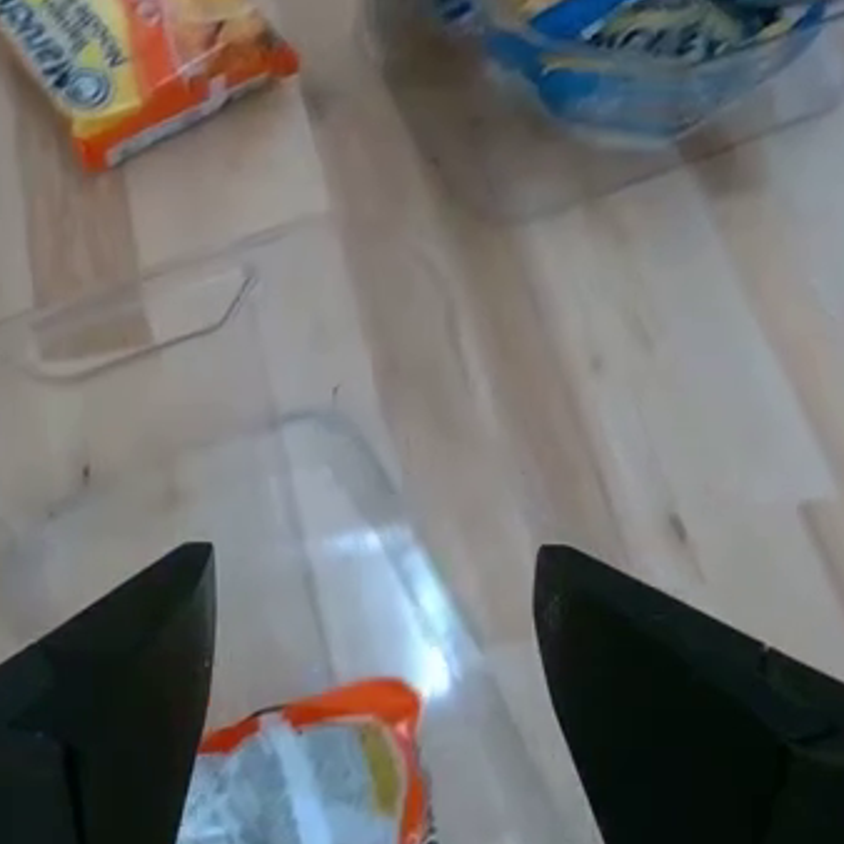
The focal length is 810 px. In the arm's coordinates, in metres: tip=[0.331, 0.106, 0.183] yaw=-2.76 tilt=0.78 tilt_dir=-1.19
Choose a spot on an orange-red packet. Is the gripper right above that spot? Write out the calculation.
Orange-red packet: pixel (138, 53)
Where the gripper would land: (336, 701)
Error right in the picture ≈ -0.087 m
Error up in the picture ≈ 0.280 m
Picture right, in the arm's axes = (cos(yaw), sin(yaw)) = (cos(-2.76), sin(-2.76)) = (-0.928, -0.372)
Picture up, in the arm's axes = (-sin(yaw), cos(yaw)) = (0.372, -0.928)
Move = error right × picture right + error up × picture up = -0.087 × (-0.928, -0.372) + 0.280 × (0.372, -0.928) = (0.185, -0.227) m
Goal = tip + move = (0.331, 0.106) + (0.185, -0.227) = (0.516, -0.121) m
Length of the move = √(0.185² + (-0.227)²) = 0.293 m
Lined up (within 0.02 m)? 0.293 ≥ 0.02, so no
